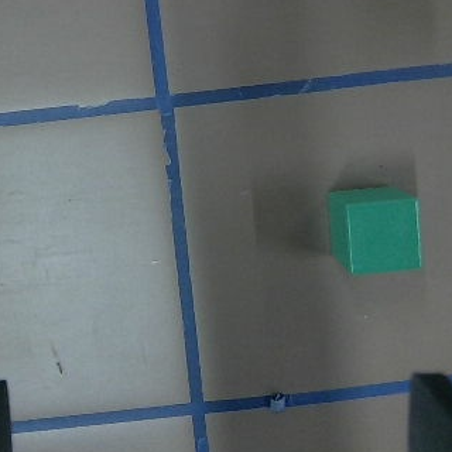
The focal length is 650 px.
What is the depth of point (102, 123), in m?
0.481
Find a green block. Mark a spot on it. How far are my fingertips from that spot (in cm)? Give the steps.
Where the fingertips would meet: at (204, 390), depth ≈ 16.0 cm
Green block: at (373, 221), depth ≈ 44.0 cm
Forward = object depth − fingertip depth = 44.0 − 16.0 = 28.0 cm
Right of the fingertips ≈ 13.5 cm
Down from the fingertips ≈ -1.3 cm
Distance = √(forward² + right² + down²) = √(28.0² + 13.5² + (-1.3)²) = 31.1 cm
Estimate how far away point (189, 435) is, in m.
0.512
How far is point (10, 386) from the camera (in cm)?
50.8
